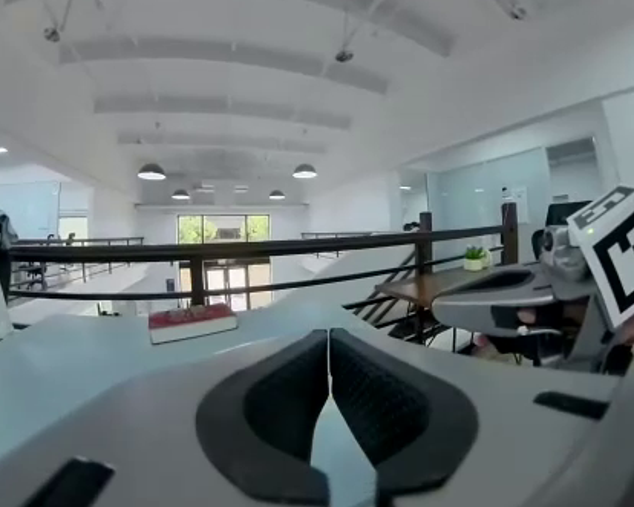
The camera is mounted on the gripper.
The red book at (190,322) appears at a camera distance of 2.2 feet.
Of pixel (216,334) and pixel (477,60), the one with the larger depth is pixel (477,60).
The depth of pixel (164,149) exceeds that of pixel (288,97) by 2.6 feet.
The image puts pixel (276,28) at a depth of 7.0 feet.
Pixel (205,69) appears at a camera distance of 9.0 feet.
The vector from the red book at (190,322) to pixel (477,60) has a length of 13.3 feet.
Pixel (473,63) is at a depth of 7.0 feet.
